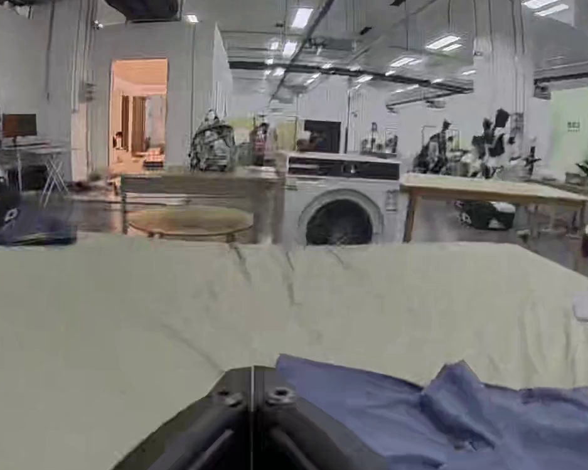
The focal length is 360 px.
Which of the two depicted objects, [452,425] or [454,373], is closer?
[452,425]

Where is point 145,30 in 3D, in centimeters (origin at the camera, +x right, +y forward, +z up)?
(-268.0, 555.5, 382.5)

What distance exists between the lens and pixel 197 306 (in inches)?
28.73

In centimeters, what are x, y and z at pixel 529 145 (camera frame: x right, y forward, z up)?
(482.9, 617.9, 168.8)

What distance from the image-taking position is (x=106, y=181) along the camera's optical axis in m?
5.999

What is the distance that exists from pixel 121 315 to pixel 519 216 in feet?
17.315

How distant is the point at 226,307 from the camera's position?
0.746 meters

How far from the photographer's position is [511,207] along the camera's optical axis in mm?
4346

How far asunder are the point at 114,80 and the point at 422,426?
7.147 m

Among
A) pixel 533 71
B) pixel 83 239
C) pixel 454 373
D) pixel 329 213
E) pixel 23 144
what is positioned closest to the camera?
pixel 454 373

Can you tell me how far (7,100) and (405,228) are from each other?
229.38 inches

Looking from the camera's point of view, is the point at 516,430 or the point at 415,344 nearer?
the point at 516,430

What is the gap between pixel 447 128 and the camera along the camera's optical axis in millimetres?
6730

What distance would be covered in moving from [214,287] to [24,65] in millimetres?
6210

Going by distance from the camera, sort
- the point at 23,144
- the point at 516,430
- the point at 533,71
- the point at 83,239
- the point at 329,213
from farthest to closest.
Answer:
the point at 533,71
the point at 23,144
the point at 329,213
the point at 83,239
the point at 516,430

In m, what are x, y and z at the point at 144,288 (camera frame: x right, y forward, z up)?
(-0.341, 0.769, -0.128)

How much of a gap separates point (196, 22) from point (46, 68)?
114.19 inches

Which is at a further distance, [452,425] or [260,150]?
[260,150]

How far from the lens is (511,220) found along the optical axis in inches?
170.38

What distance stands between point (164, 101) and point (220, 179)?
5234mm

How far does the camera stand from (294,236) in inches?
71.22

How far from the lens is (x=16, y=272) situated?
2.350ft

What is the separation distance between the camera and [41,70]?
475.9cm
